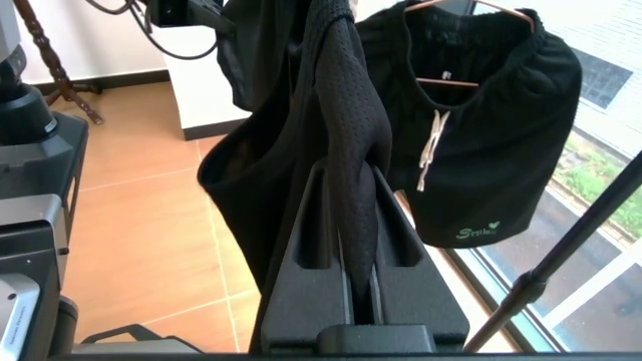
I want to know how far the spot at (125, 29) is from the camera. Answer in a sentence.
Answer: The range from the camera to the spot at (125, 29) is 6.8 feet.
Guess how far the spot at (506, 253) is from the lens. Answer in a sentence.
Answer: Relative to the camera, the spot at (506, 253) sits at a depth of 4.3 feet.
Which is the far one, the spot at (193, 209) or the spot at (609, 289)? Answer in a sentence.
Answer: Between the spot at (193, 209) and the spot at (609, 289), the one lying at greater depth is the spot at (193, 209).
